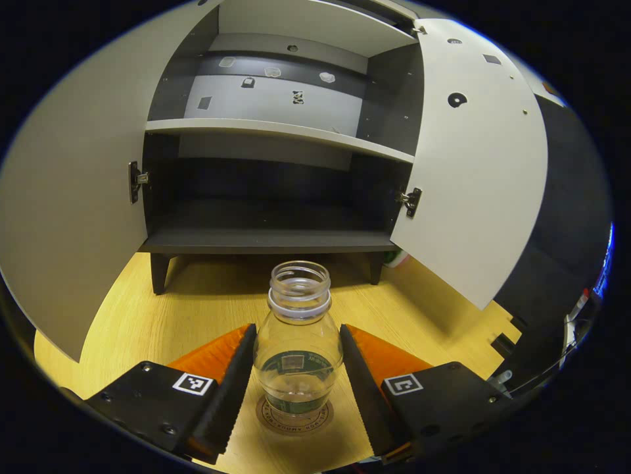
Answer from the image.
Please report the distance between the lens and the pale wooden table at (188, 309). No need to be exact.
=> About 272 mm.
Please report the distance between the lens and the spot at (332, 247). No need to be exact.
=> About 325 mm.
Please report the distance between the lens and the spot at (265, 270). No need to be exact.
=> About 413 mm.
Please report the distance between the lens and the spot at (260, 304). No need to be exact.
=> About 324 mm.
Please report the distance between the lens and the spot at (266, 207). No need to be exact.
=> About 436 mm.
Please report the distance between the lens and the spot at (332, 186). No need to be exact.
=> About 569 mm.
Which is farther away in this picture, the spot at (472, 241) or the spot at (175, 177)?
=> The spot at (175, 177).
